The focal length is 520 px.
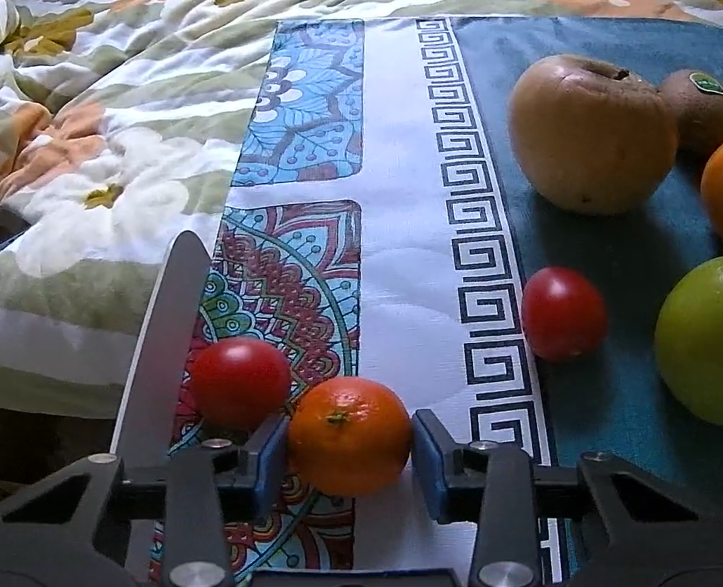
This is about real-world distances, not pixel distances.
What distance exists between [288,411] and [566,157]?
0.142 metres

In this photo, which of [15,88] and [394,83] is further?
[15,88]

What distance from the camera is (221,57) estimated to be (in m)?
0.806

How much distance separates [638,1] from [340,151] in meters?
0.850

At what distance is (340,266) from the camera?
0.221m

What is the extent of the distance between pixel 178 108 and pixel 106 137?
125 millimetres

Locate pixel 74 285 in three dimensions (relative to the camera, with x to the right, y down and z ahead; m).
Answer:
(-0.313, -0.010, 0.512)

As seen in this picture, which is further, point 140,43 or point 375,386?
point 140,43

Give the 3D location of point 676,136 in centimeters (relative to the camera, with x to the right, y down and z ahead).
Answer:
(13.5, -6.8, 18.8)

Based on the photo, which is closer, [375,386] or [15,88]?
[375,386]

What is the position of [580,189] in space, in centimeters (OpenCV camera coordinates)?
(8.8, -4.2, 19.5)

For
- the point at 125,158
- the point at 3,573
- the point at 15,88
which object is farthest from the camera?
the point at 15,88

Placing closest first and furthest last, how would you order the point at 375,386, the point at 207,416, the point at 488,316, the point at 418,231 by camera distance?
the point at 375,386, the point at 207,416, the point at 488,316, the point at 418,231

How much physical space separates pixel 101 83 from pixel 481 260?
900 mm

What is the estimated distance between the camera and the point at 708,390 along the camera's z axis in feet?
0.445

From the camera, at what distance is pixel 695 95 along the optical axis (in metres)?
0.214

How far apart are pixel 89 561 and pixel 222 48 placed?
923 millimetres

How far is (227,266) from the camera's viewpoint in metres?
0.224

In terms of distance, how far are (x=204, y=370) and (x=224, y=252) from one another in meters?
0.074

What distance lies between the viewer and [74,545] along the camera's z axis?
0.062 m

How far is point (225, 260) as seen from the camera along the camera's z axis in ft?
0.740

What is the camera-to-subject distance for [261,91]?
1.043 feet

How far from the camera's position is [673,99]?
22.3 centimetres
